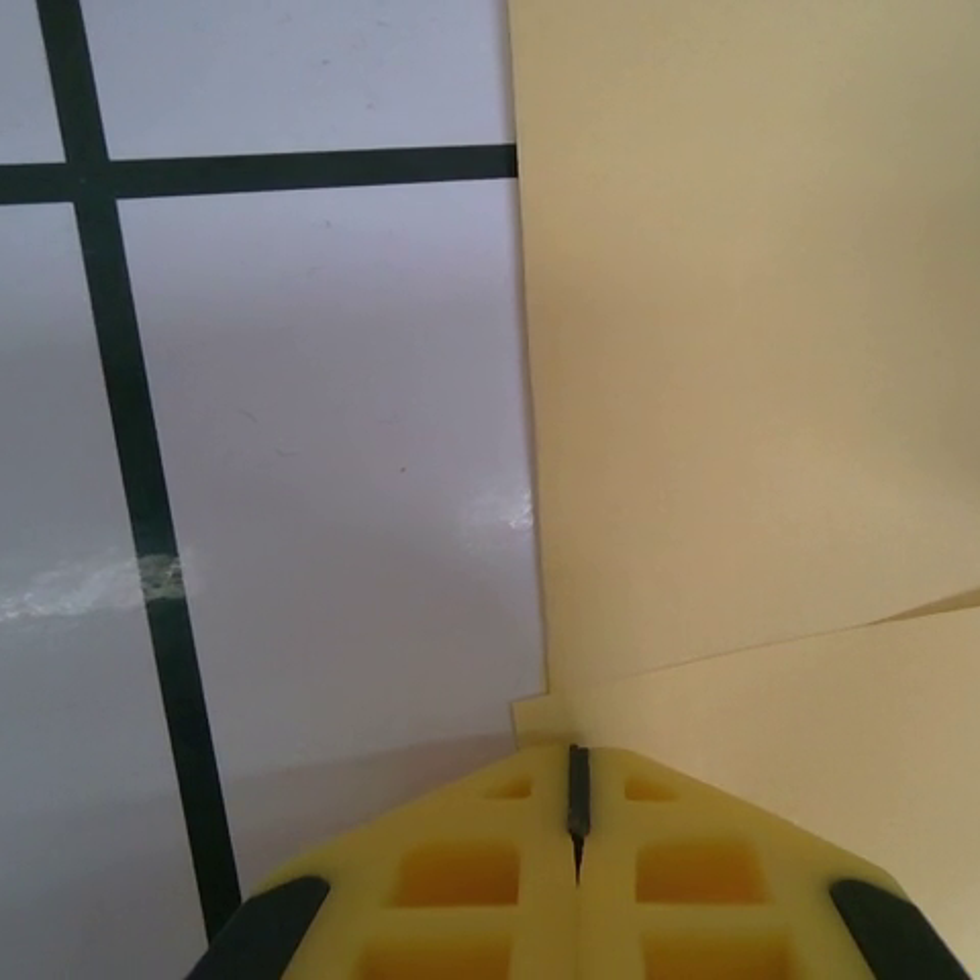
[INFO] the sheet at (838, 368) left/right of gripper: right
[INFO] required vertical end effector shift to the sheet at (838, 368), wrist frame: up by 1.6 in
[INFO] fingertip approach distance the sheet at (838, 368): 1.3 in
